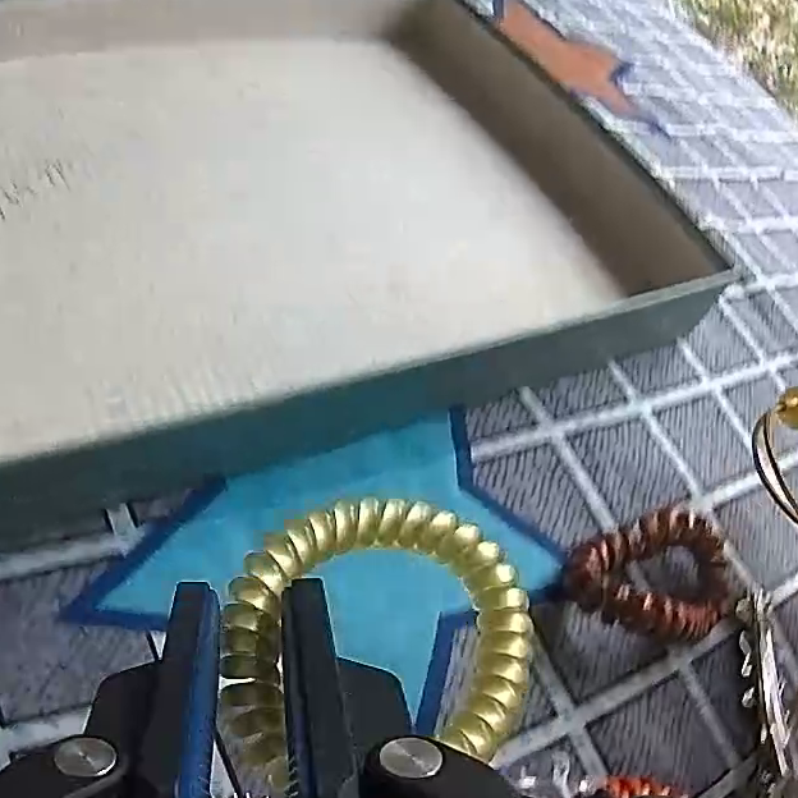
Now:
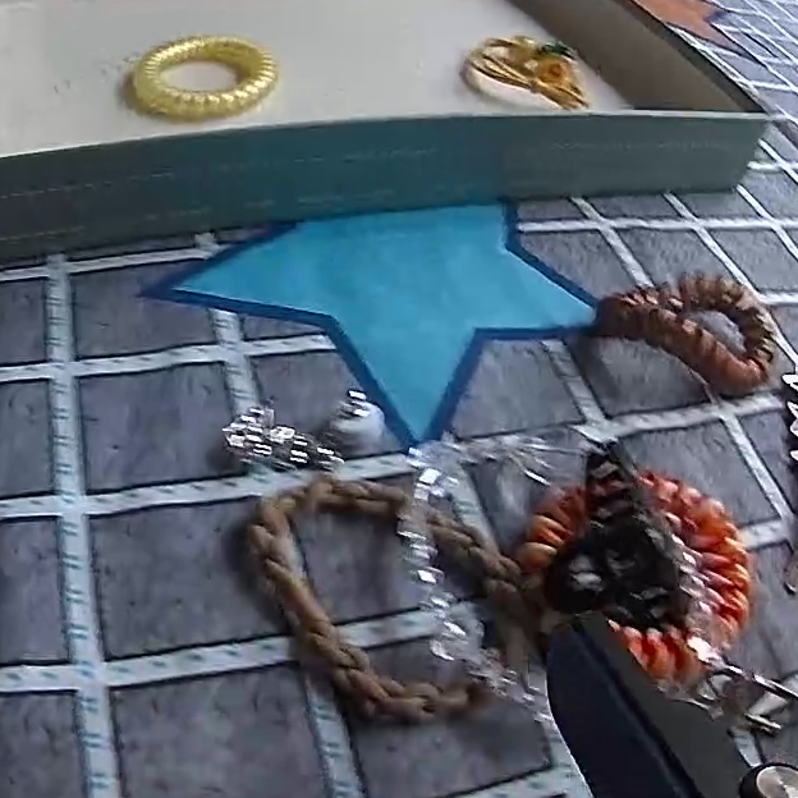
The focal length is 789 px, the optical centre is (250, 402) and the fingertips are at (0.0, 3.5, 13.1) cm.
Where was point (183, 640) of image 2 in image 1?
out of view
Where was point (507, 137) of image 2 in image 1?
[467, 365]
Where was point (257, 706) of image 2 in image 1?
out of view
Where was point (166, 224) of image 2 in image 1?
[74, 501]
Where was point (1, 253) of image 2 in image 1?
out of view
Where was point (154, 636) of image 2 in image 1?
out of view
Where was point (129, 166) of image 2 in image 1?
[49, 471]
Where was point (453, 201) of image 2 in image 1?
[397, 422]
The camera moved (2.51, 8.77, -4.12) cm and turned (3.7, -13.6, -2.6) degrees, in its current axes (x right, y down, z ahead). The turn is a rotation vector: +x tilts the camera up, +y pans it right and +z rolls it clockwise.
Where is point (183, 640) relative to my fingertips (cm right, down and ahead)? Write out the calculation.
Match in image 1: out of view, so can't triangulate
Depth ≈ 15.1 cm
Right of the camera = (x − centre x) × depth / focal length = (183 − 250) × 15.1 / 789 = -1.3 cm
Down from the camera = (y − centre y) × depth / focal length = (640 − 402) × 15.1 / 789 = 4.6 cm
Offset = (right, down, depth) − fingertips = (-1.3, 4.6, 15.1) − (0.0, 3.5, 13.1) = (-1.3, 1.1, 2.0) cm
Between the fingers? no
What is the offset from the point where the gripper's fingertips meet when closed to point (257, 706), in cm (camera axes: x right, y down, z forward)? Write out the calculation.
Match in image 1: out of view, so can't triangulate
Depth ≈ 14.3 cm
Right of the camera ≈ 0.1 cm
Down from the camera ≈ 5.8 cm
Offset = (right, down, depth) − fingertips = (0.1, 5.8, 14.3) − (0.0, 3.5, 13.1) = (0.1, 2.3, 1.2) cm
Between the fingers? no
